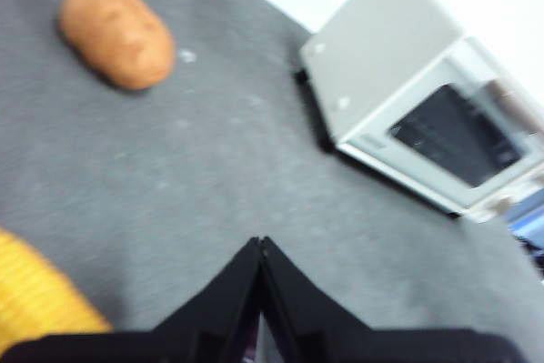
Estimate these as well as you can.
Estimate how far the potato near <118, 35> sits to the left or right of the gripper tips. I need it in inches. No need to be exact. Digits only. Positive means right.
-4
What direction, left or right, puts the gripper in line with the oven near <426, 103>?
right
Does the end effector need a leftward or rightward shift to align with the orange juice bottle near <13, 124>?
not in this picture
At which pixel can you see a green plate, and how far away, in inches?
can't see any green plate
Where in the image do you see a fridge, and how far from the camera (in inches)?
no fridge in this image
